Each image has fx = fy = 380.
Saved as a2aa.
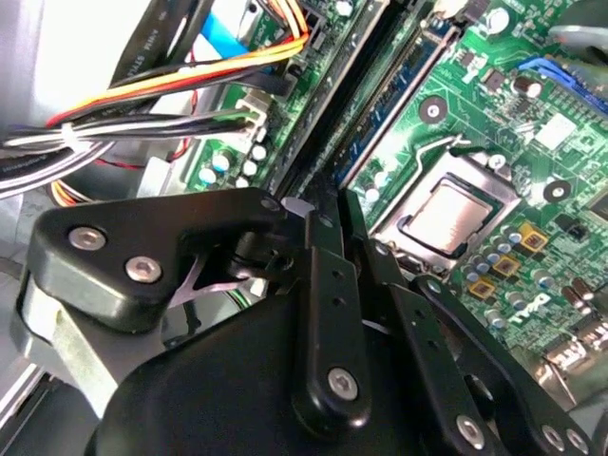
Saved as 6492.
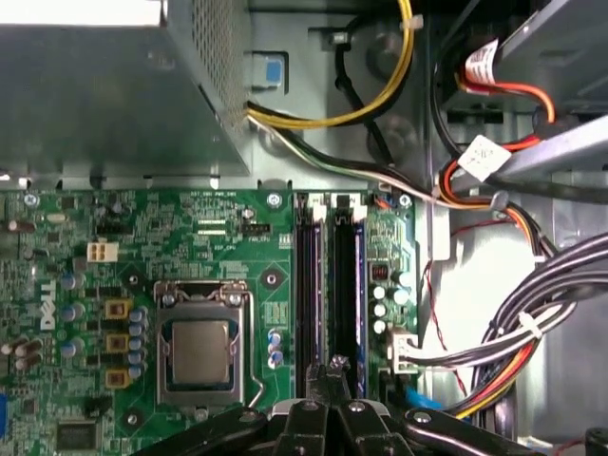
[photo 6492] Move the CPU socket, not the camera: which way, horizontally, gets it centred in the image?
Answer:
Right.
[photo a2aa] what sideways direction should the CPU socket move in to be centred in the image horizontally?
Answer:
Left.
